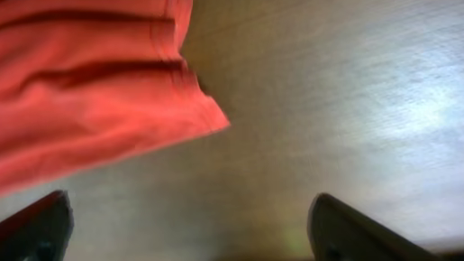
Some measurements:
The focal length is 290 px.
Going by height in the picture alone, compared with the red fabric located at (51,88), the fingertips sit lower.
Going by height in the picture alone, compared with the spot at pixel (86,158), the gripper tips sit lower.
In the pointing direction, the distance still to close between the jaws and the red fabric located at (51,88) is 0.115 metres.
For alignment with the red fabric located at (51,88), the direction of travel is left.
